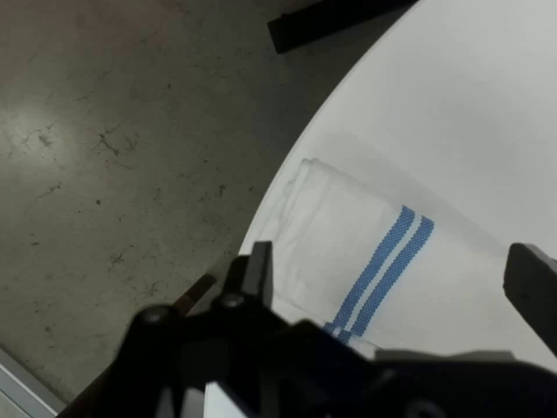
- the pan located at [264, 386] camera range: no pan visible
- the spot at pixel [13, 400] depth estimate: 1.3 m
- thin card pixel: not in frame
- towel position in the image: [325, 243]
